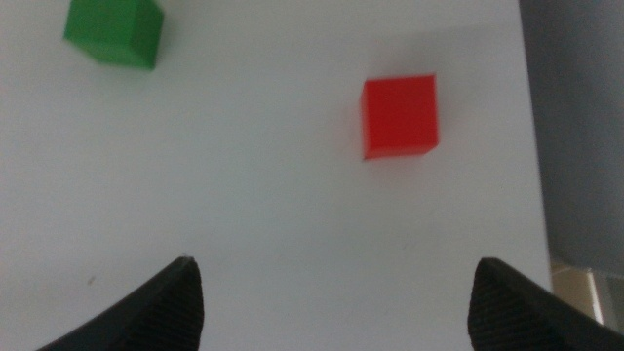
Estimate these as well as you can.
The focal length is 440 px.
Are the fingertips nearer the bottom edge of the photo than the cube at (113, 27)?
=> Yes
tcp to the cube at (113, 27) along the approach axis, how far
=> 23.9 centimeters
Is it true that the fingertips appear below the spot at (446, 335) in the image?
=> No
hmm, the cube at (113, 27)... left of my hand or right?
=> Left
